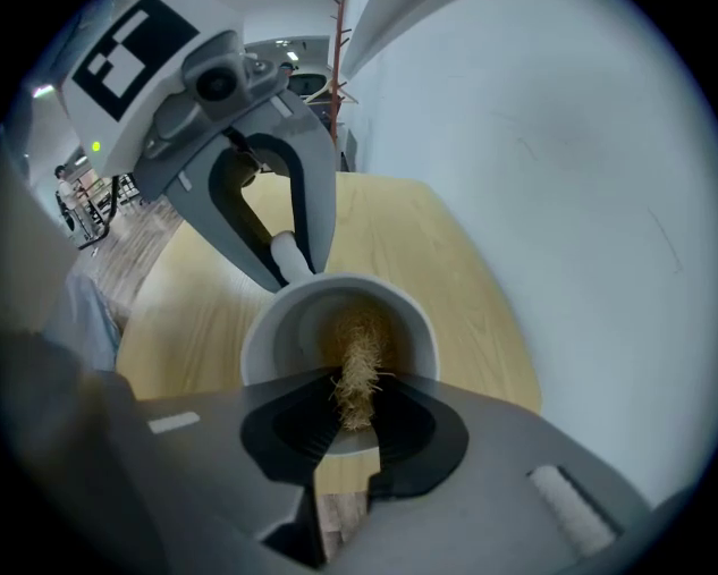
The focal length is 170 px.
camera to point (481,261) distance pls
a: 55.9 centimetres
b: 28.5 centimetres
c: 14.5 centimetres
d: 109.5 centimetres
b
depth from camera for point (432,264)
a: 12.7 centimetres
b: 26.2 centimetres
b
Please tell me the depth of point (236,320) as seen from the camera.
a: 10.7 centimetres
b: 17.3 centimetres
b
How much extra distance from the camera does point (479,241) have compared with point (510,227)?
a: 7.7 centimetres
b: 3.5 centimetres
a
